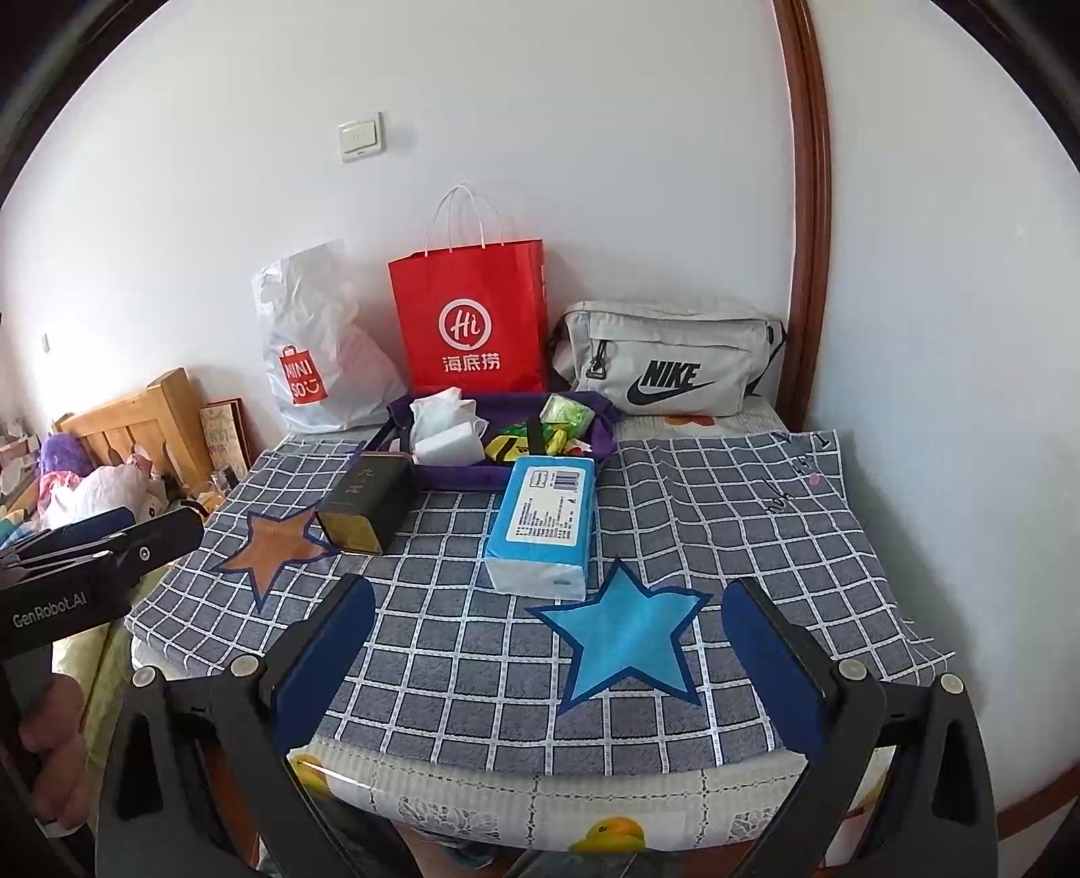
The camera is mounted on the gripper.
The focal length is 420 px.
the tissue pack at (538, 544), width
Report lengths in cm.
From the image, the width of the tissue pack at (538, 544) is estimated at 9.0 cm.

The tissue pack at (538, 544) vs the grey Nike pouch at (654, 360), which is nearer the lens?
When the tissue pack at (538, 544) and the grey Nike pouch at (654, 360) are compared by distance to the camera, the closer is the tissue pack.

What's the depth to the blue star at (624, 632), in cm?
The distance from the camera to the blue star at (624, 632) is 33.8 cm.

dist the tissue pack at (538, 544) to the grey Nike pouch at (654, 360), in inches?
The tissue pack at (538, 544) and the grey Nike pouch at (654, 360) sit about 14.7 in from each other.

